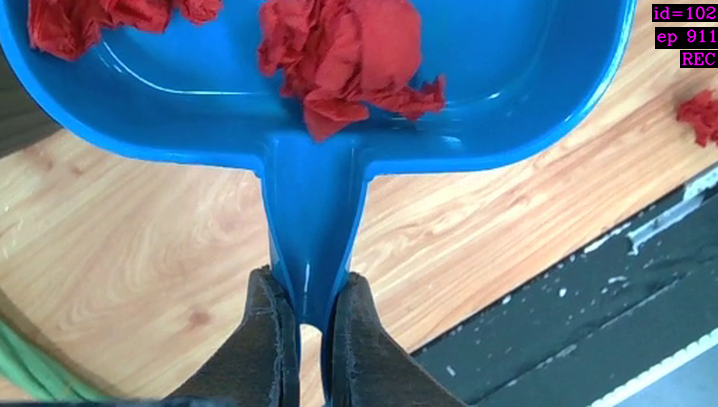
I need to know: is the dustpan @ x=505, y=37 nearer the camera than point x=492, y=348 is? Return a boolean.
True
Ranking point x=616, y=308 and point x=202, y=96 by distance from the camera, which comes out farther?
Point x=616, y=308.
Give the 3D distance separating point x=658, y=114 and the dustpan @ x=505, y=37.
About 15.0 inches.
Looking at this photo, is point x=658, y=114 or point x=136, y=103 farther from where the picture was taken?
Point x=658, y=114.
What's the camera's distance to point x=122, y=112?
About 4.7 inches.
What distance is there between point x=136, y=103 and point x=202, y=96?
About 0.5 inches.
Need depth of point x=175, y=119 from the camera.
About 4.9 inches.
